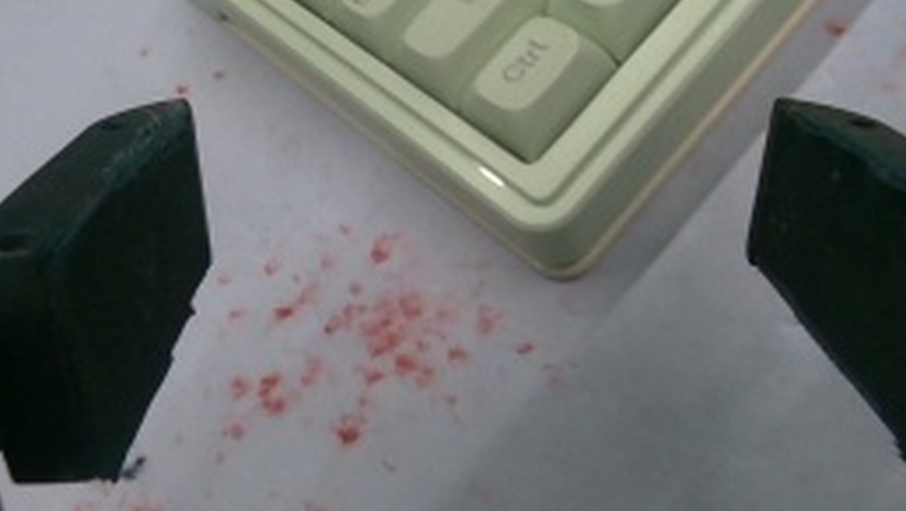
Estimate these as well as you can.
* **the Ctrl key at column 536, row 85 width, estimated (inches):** 0.9
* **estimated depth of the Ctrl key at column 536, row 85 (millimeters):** 124
